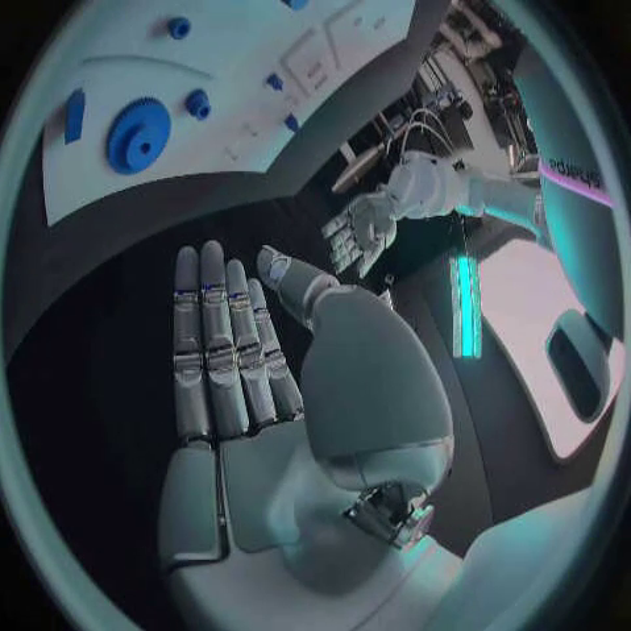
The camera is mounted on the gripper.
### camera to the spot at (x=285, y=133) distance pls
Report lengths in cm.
27.7 cm

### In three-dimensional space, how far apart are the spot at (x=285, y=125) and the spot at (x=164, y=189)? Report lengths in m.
0.223 m

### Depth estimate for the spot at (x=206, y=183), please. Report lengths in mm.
237 mm

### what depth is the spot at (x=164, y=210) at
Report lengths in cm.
19.2 cm

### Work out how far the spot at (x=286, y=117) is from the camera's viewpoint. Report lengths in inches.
9.3 in

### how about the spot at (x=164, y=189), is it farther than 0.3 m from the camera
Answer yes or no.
no

